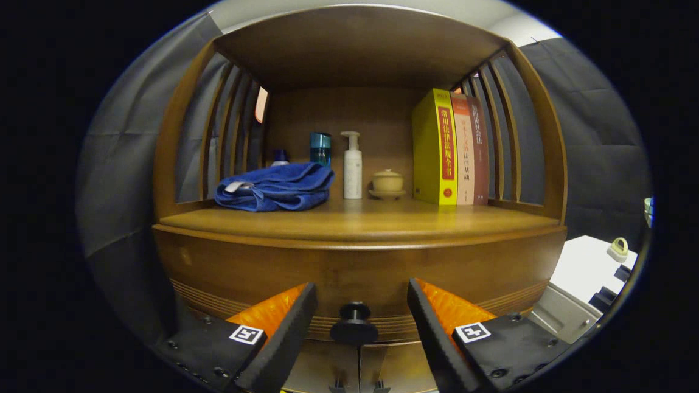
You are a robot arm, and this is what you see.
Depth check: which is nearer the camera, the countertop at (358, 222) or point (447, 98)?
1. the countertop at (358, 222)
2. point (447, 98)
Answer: 1
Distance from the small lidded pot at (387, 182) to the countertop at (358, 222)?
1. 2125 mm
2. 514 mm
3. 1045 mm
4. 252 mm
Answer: 4
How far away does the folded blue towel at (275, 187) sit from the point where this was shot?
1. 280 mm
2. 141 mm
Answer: 1
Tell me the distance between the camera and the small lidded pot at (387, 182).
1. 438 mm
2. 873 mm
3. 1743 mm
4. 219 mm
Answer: 1
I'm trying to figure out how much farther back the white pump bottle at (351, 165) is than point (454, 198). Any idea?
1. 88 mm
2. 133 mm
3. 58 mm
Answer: 2
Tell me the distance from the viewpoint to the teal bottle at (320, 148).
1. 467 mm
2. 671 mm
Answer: 1
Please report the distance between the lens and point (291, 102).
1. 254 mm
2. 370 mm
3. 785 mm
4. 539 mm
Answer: 4
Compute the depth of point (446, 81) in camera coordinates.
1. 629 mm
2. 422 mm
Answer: 2
